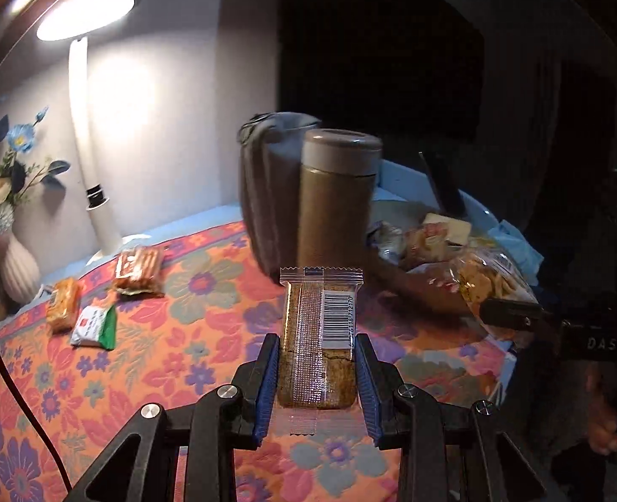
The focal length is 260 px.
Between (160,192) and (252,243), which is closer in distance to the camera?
(252,243)

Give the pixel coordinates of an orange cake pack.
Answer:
(61,304)

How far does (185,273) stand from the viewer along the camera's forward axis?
355 millimetres

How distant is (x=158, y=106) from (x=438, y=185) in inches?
22.72

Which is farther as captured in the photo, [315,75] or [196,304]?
[315,75]

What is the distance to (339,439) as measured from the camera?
0.178 m

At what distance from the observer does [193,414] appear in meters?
0.062

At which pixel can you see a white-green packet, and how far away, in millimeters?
(94, 328), 238 millimeters

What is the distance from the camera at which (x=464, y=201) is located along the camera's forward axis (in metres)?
0.510

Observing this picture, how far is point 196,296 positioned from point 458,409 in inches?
12.77

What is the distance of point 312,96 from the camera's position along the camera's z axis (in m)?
0.459

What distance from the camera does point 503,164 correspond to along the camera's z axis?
1516mm

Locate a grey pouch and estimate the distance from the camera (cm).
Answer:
[268,195], 26.7 cm

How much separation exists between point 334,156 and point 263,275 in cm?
20.8

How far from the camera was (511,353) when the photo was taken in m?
0.241

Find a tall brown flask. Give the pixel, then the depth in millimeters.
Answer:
(336,200), 221 millimeters

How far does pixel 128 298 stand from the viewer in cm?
30.6

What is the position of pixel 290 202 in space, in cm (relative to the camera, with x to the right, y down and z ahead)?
(-1.9, -5.1, 27.1)

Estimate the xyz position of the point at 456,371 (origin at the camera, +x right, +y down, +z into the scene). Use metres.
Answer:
(0.159, 0.126, 0.225)

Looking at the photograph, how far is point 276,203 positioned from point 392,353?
0.663 feet

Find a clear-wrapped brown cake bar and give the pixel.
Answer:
(317, 335)

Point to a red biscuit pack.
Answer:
(139,268)

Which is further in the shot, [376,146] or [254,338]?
[254,338]
